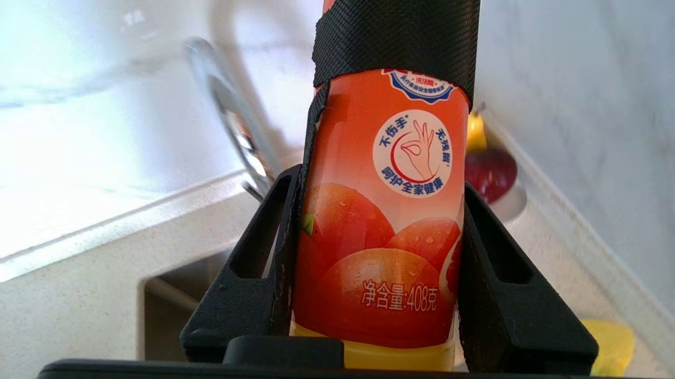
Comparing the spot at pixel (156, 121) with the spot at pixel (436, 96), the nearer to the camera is the spot at pixel (436, 96).
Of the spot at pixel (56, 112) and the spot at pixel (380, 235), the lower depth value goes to the spot at pixel (380, 235).
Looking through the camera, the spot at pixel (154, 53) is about 35.0 cm away.
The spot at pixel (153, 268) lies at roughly 52.5 cm from the camera.
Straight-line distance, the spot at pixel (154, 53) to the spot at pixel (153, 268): 32.8 cm.
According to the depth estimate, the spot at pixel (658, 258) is 36.6 cm from the camera.
